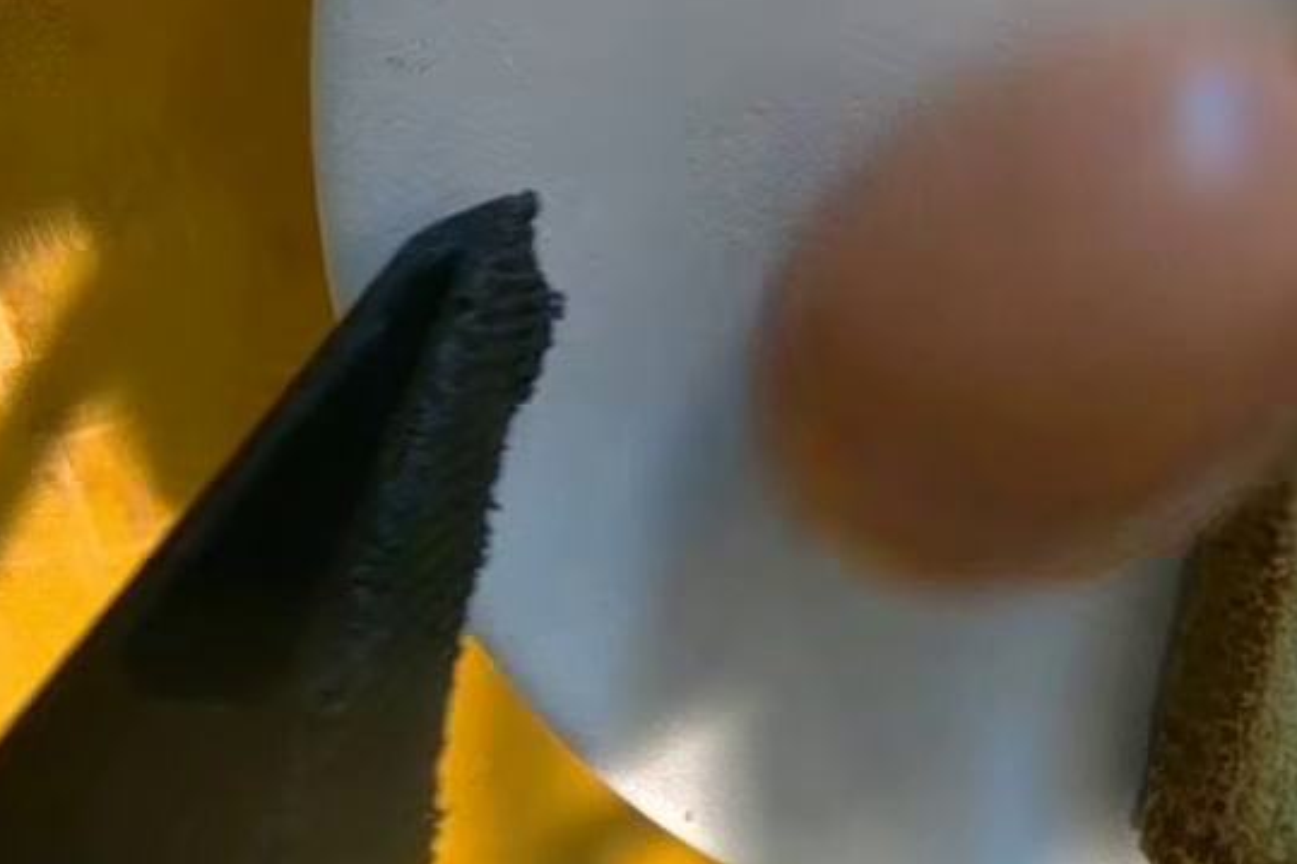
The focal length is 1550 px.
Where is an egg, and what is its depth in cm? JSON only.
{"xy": [1081, 282], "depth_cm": 13.2}
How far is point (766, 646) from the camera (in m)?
0.154
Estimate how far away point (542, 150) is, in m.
0.124
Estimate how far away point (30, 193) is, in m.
0.123
